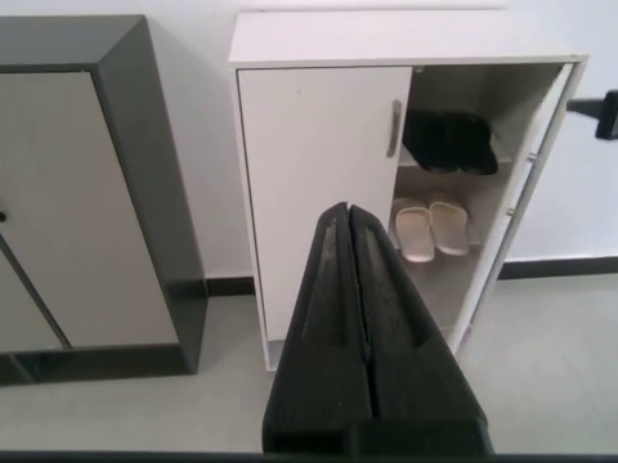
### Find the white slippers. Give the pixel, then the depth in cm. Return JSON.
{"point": [430, 228], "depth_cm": 91.3}

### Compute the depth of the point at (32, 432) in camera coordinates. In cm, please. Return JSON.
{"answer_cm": 95.5}

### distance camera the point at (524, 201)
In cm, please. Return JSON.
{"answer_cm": 73.6}

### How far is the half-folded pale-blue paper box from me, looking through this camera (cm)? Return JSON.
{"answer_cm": null}

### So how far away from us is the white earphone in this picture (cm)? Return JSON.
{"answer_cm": null}

